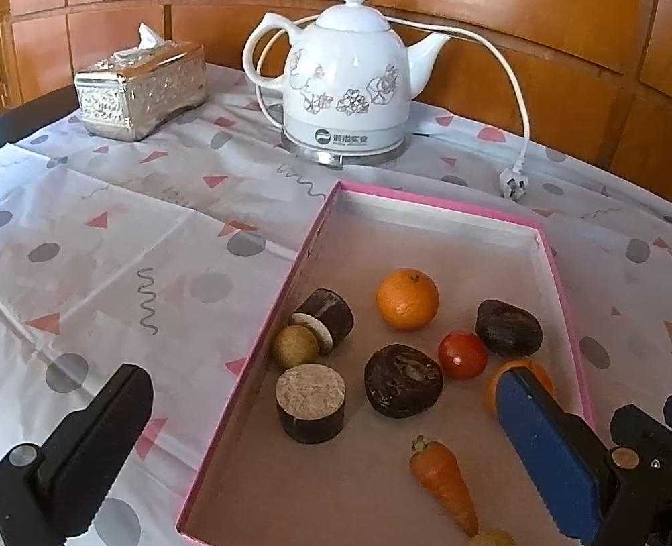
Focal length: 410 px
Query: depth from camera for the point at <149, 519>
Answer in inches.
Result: 6.3 inches
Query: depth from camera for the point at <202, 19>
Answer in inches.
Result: 23.5 inches
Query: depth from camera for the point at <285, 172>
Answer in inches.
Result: 15.9 inches
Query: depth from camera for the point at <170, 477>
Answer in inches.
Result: 7.0 inches
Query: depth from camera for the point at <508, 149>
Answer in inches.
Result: 19.1 inches
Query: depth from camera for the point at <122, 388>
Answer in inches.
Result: 3.4 inches
